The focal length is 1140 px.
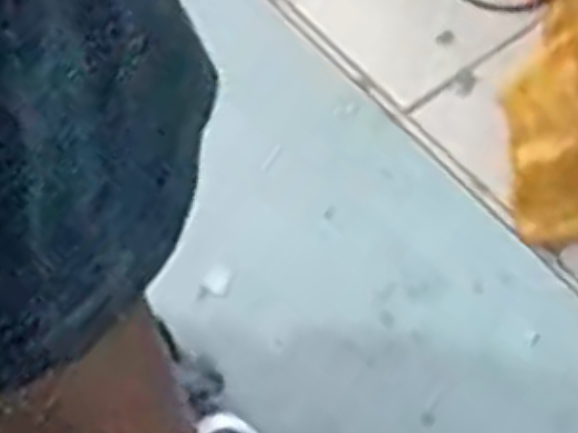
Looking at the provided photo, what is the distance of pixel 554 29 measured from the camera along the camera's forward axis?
1097 mm

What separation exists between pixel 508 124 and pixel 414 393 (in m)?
0.564

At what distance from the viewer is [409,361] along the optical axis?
1.823ft

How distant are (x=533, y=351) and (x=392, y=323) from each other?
0.230ft

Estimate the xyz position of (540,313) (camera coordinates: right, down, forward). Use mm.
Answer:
(125, 49, 564)

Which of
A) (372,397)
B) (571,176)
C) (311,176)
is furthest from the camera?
(571,176)

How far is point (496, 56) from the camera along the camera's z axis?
3.601ft

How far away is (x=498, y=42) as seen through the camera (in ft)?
3.631

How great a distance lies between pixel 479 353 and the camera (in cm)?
55.3

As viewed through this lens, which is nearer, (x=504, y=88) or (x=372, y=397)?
(x=372, y=397)

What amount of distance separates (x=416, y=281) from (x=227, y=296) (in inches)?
3.71

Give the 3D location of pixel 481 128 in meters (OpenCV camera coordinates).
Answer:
(0.183, -0.083, 1.075)

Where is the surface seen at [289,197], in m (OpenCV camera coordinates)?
(0.000, -0.010, 0.604)

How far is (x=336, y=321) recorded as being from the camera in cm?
57.0

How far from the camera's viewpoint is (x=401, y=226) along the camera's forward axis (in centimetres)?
59.3

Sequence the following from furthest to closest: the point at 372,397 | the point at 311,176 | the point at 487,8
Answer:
the point at 487,8 > the point at 311,176 > the point at 372,397

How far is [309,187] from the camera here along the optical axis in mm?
608

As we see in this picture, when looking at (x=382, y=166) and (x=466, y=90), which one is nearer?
(x=382, y=166)

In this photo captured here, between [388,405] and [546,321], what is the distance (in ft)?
0.294

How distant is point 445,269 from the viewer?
57.8 cm

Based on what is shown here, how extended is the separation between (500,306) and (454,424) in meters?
0.067

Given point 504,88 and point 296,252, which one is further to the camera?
point 504,88
